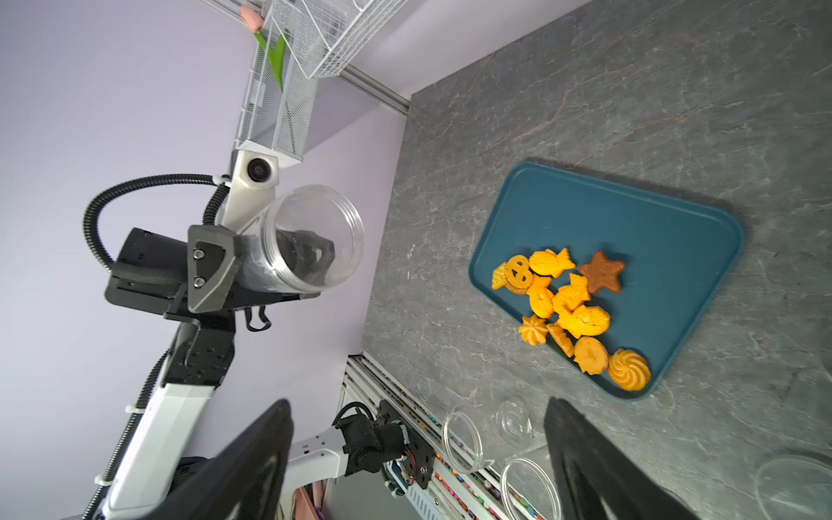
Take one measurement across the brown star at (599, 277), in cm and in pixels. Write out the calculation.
Physical size: about 4.5 cm
Edge pixels: (597, 291), (604, 254)
Size in the image = sqrt((604 - 597)^2 + (291 - 254)^2) = 38 px
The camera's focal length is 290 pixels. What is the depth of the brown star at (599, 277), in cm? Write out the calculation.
Depth = focal length * physical size / size in the image = 290 * 4.5 / 38 = 34.3 cm
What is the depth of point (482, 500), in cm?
46.8
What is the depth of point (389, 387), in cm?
70.0
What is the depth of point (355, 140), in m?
0.80
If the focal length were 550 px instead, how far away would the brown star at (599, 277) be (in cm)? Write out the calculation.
Depth = focal length * physical size / size in the image = 550 * 4.5 / 38 = 65.1 cm
